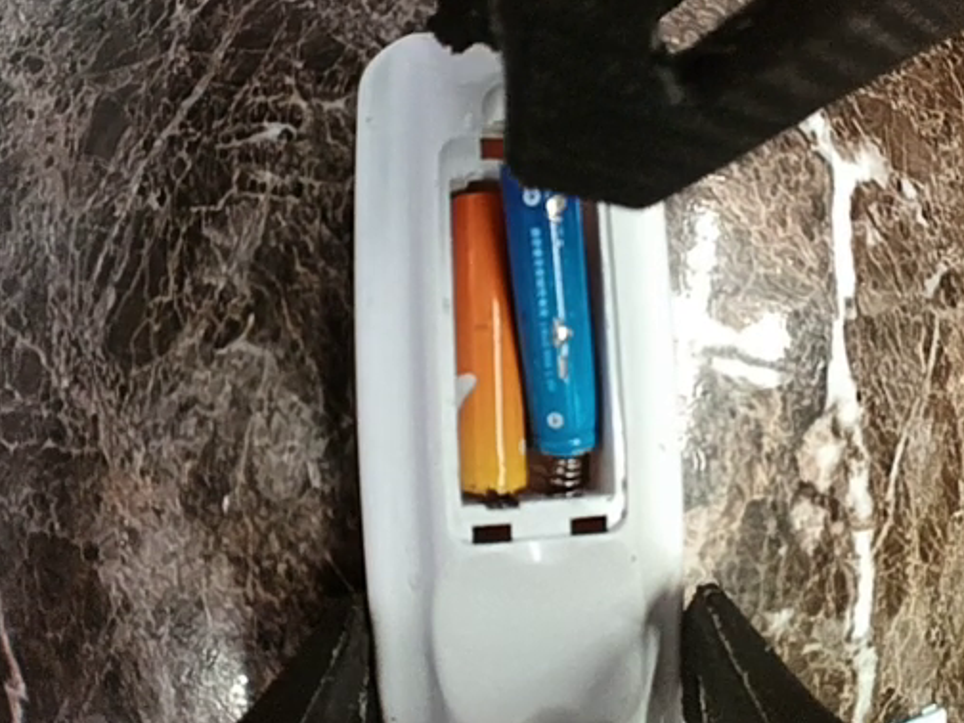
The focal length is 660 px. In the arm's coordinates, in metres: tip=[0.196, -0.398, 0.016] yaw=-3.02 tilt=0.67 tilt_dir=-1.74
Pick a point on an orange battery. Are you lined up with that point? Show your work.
Orange battery: pixel (488, 419)
Spot straight below the gripper: (533, 622)
Gap right in the picture ~ -0.008 m
Gap up in the picture ~ 0.033 m
Picture right, in the arm's axes = (cos(yaw), sin(yaw)) = (cos(-3.02), sin(-3.02)) = (-0.993, -0.121)
Picture up, in the arm's axes = (-sin(yaw), cos(yaw)) = (0.121, -0.993)
Move = gap right * picture right + gap up * picture up = -0.008 * (-0.993, -0.121) + 0.033 * (0.121, -0.993) = (0.012, -0.032) m
Target = tip + move = (0.196, -0.398) + (0.012, -0.032) = (0.208, -0.430) m
Distance to move = sqrt(0.012**2 + (-0.032)**2) = 0.034 m
Lined up (within 0.02 m)? 0.034 >= 0.02, so no
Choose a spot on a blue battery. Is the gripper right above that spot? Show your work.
Blue battery: pixel (544, 222)
Spot straight below the gripper: (533, 622)
Gap right in the picture ~ -0.001 m
Gap up in the picture ~ 0.060 m
Picture right, in the arm's axes = (cos(yaw), sin(yaw)) = (cos(-3.02), sin(-3.02)) = (-0.993, -0.121)
Picture up, in the arm's axes = (-sin(yaw), cos(yaw)) = (0.121, -0.993)
Move = gap right * picture right + gap up * picture up = -0.001 * (-0.993, -0.121) + 0.060 * (0.121, -0.993) = (0.008, -0.059) m
Target = tip + move = (0.196, -0.398) + (0.008, -0.059) = (0.204, -0.457) m
Distance to move = sqrt(0.008**2 + (-0.059)**2) = 0.060 m
Lined up (within 0.02 m)? 0.060 >= 0.02, so no
